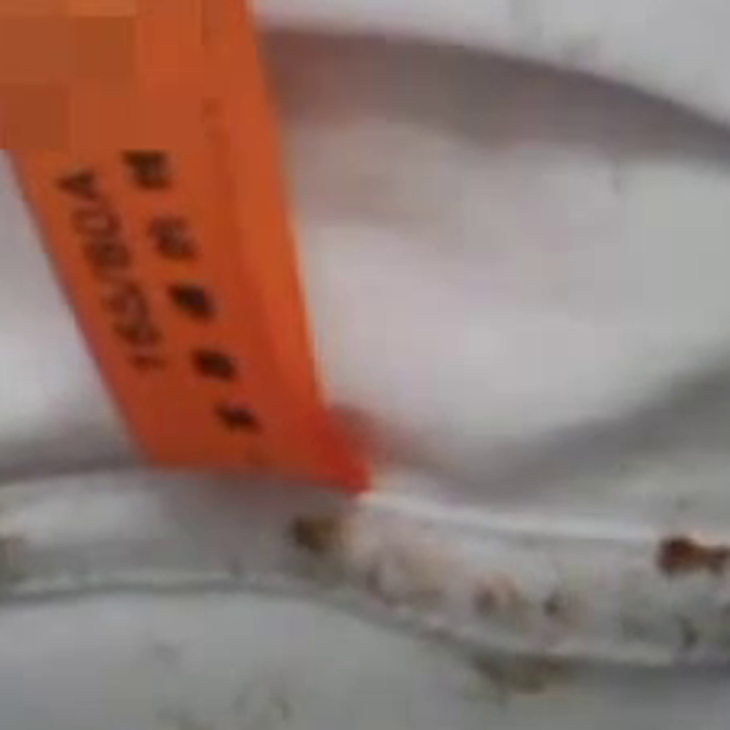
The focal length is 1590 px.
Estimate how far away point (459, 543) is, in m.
0.118
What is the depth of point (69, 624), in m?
0.124
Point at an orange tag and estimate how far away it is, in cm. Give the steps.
Position in the image: (105, 4)
Opposite edges: (28, 195), (276, 133)
Apparent size = √((276 - 28)² + (195 - 133)²) = 256 px
True size ≈ 1.6 cm
Depth = focal length · true size / apparent size = 1590 · 1.6 / 256 = 9.9 cm
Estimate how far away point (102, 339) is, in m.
0.106
